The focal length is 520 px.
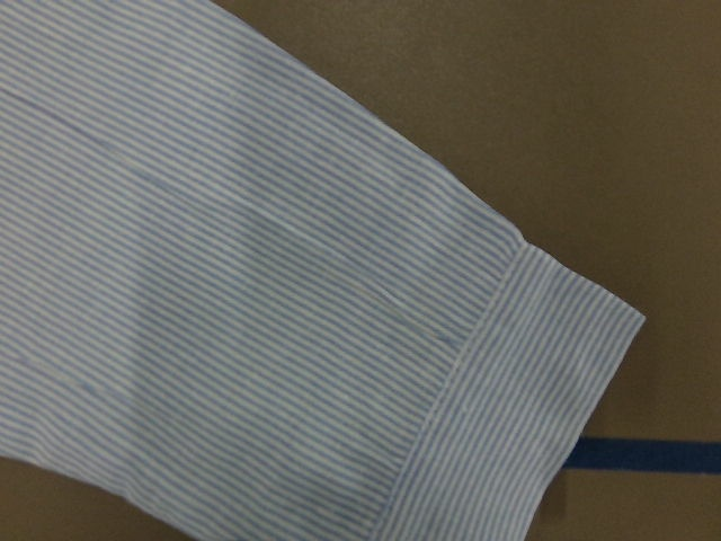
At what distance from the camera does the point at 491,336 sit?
154 mm

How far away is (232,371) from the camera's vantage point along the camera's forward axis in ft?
0.504

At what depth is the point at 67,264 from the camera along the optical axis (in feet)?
0.504

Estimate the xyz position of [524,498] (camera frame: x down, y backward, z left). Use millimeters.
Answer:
(68, -155, -48)

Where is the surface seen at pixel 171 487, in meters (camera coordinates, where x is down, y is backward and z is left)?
(0.064, -0.154, 0.056)

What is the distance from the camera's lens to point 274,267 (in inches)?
6.05

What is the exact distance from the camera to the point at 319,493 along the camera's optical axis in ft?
0.504

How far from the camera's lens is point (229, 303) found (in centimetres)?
15.4

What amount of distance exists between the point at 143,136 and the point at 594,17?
137 millimetres

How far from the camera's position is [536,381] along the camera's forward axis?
0.503 feet

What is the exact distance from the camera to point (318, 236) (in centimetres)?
15.4

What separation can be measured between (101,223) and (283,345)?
64 millimetres

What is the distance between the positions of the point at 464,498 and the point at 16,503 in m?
0.135

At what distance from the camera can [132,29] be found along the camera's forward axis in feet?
0.499

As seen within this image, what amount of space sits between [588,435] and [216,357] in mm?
113

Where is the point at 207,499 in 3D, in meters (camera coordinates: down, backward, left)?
(0.068, -0.154, 0.045)

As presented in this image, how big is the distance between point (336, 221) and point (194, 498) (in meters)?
0.092
